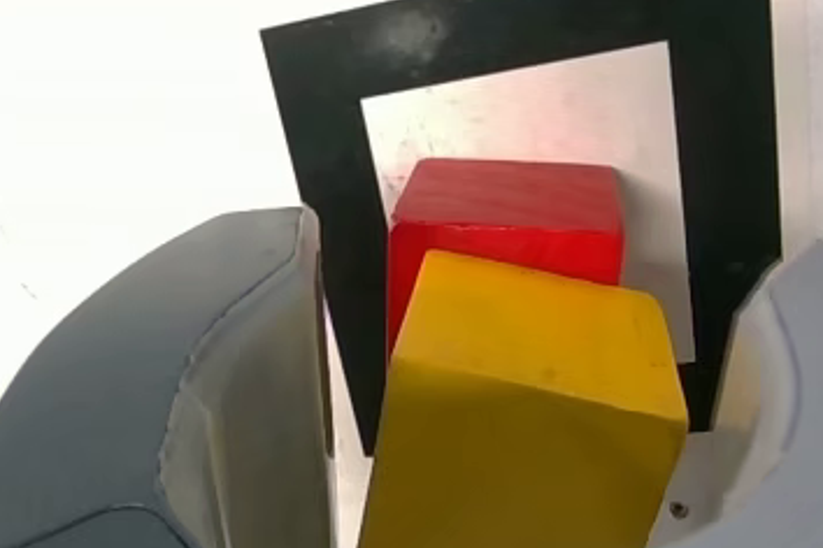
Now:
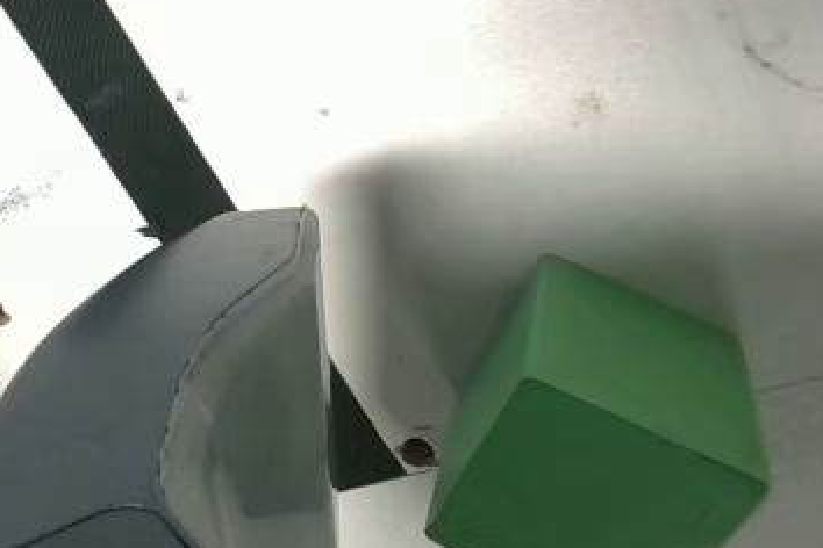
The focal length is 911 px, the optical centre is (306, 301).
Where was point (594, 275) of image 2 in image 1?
out of view
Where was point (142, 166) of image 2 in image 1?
out of view
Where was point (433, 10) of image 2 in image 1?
out of view
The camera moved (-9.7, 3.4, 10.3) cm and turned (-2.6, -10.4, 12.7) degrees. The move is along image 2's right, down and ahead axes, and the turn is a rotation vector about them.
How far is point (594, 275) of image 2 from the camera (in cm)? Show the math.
Same point in image 1: out of view, so can't triangulate
Estimated depth ≈ 16.2 cm
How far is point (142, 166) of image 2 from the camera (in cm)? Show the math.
Same point in image 1: out of view, so can't triangulate
Estimated depth ≈ 17.9 cm
